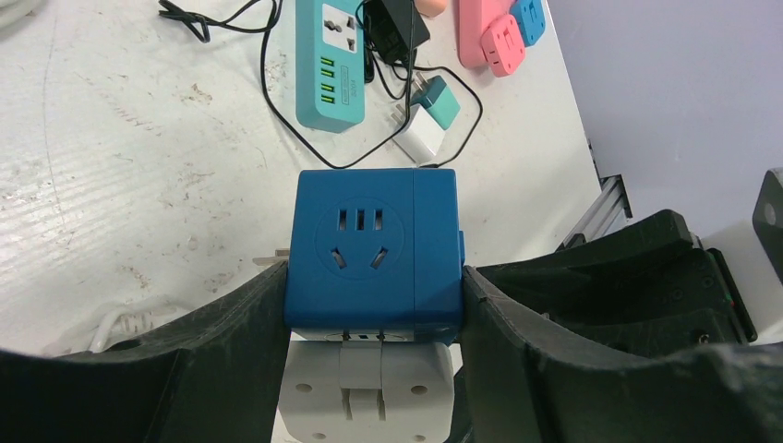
As the crow flies, the teal power strip located at (330, 36) to the blue cube socket located at (376, 258) is 25.7 centimeters.
The white plug block located at (419, 138) is roughly 4.4 centimeters across.
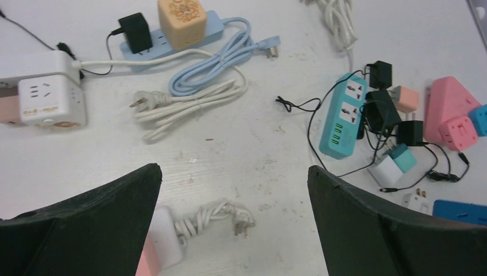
As the crow flies, the white plug located at (51, 99) to the teal power strip located at (342, 123) is 43.6 centimeters.
The teal power strip located at (342, 123) is roughly 5.7 centimeters across.
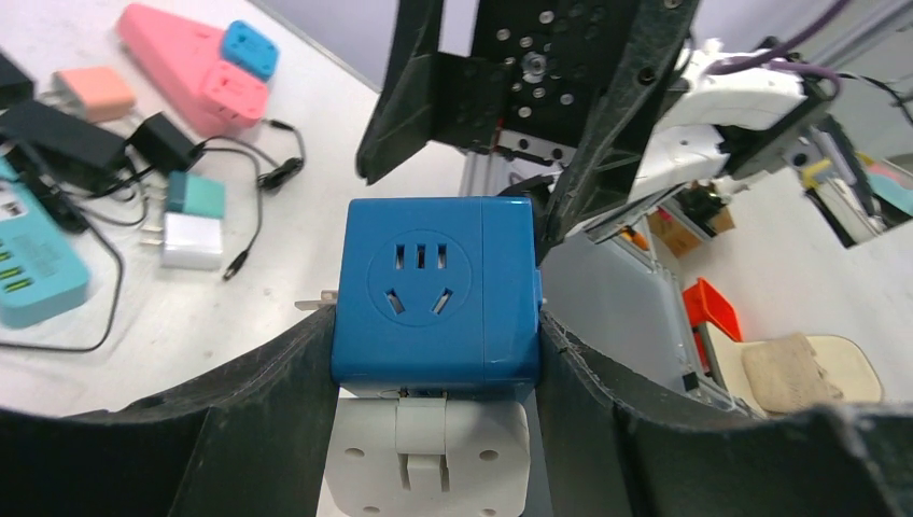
As the crow flies, the blue plastic cube socket located at (438, 304) to the pink socket block located at (172, 43) is 47.6 centimeters.
The blue plastic cube socket located at (438, 304) is roughly 5.8 centimeters across.
